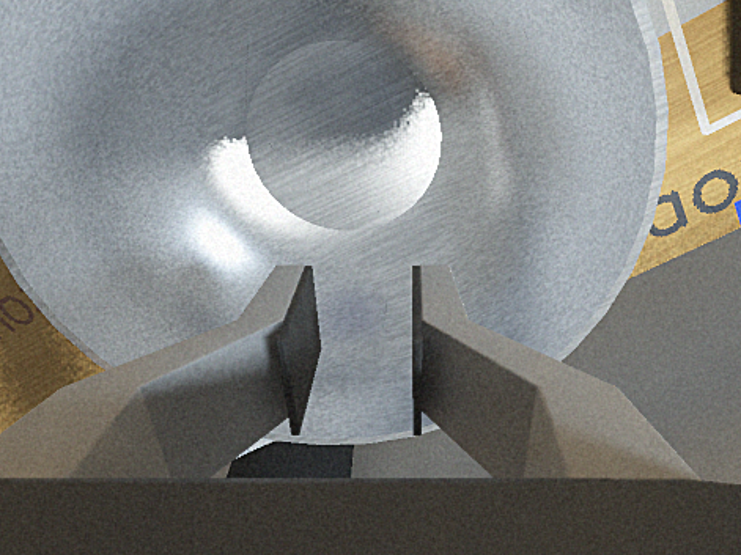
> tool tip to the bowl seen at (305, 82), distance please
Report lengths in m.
About 0.107 meters
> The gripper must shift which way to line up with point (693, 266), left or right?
Right
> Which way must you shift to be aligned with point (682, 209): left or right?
Right
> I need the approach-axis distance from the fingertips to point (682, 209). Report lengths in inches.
About 4.2 inches
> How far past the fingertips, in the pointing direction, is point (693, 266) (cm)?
About 20.2 centimeters
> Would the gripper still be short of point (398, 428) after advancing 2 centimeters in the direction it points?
Yes
